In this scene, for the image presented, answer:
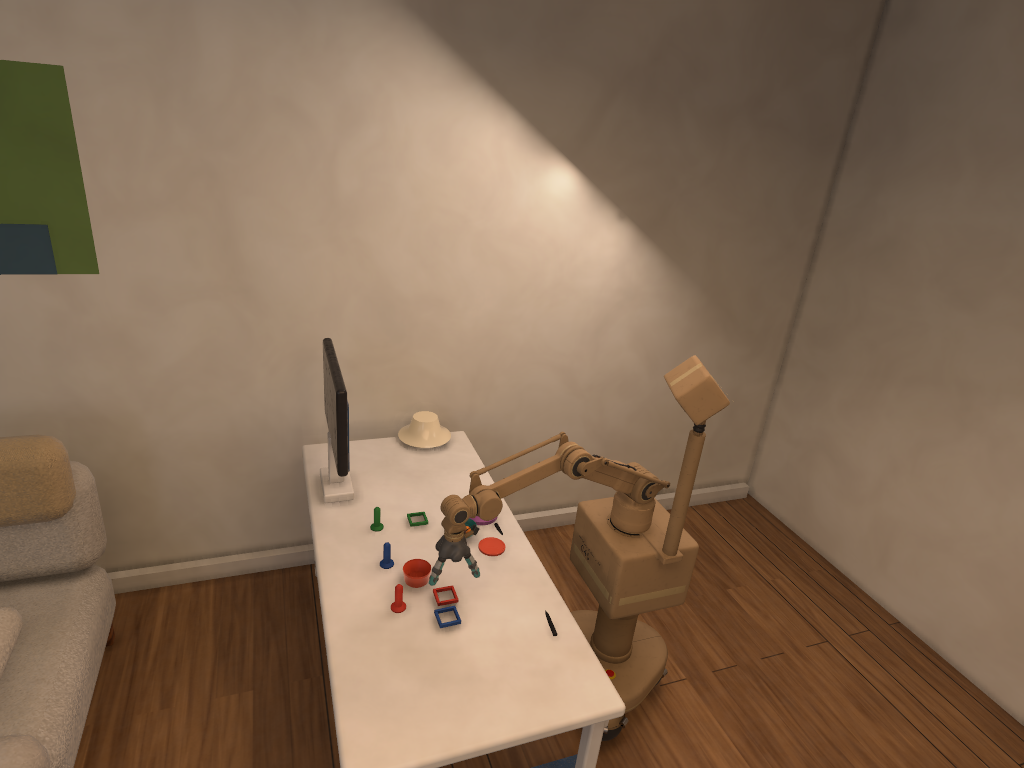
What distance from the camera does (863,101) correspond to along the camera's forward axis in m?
3.35

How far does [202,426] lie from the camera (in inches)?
113.76

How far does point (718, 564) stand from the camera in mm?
3623

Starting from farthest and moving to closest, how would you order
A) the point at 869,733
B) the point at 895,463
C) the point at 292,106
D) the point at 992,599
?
the point at 895,463, the point at 992,599, the point at 869,733, the point at 292,106

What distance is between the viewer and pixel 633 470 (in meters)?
2.14

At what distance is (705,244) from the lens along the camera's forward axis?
342.6 cm

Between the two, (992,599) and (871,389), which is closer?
(992,599)

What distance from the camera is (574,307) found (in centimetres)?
330.6

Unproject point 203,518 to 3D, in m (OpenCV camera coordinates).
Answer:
(-1.500, 0.654, 3.077)

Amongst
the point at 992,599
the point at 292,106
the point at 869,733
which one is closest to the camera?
the point at 292,106

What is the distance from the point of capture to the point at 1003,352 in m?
2.78

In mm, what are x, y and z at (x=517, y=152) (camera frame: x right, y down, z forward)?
(25, -1050, 2869)

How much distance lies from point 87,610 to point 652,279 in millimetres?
2932

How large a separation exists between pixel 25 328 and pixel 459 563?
1938mm

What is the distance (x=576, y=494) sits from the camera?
12.637ft

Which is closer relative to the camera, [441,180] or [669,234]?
[441,180]

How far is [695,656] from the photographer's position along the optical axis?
2983 millimetres

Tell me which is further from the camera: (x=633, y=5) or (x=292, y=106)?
(x=633, y=5)

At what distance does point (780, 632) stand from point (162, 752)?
9.089ft

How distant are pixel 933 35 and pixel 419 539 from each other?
3284mm

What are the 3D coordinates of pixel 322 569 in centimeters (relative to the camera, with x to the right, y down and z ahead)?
(-66.7, 65.3, 222.6)

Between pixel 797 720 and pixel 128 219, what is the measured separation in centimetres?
342.7

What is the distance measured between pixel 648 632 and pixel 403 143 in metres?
2.35
